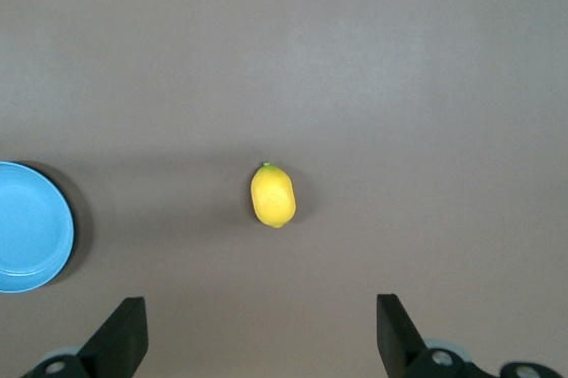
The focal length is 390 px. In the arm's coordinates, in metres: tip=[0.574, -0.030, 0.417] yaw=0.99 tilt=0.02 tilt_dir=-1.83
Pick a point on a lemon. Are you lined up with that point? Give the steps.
Lemon: at (271, 186)
Where the gripper would land: (282, 164)
Offset right in the picture ~ -0.015 m
Offset up in the picture ~ -0.023 m
Picture right, in the arm's axes = (cos(yaw), sin(yaw)) = (cos(0.99), sin(0.99)) = (0.549, 0.836)
Picture up, in the arm's axes = (-sin(yaw), cos(yaw)) = (-0.836, 0.549)
Move = offset right * picture right + offset up * picture up = -0.015 * (0.549, 0.836) + (-0.023) * (-0.836, 0.549) = (0.011, -0.025) m
Target = tip + move = (0.574, -0.030) + (0.011, -0.025) = (0.585, -0.055) m
Length of the move = sqrt(0.011**2 + (-0.025)**2) = 0.027 m
Lined up (within 0.02 m)? 0.027 >= 0.02, so no
